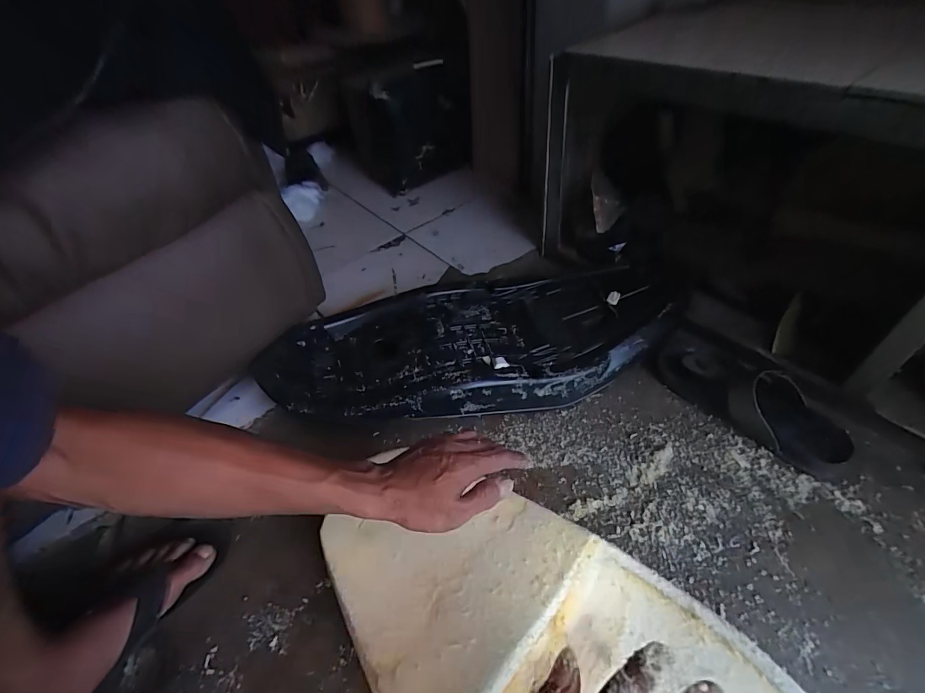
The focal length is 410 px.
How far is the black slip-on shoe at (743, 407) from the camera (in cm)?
62.1
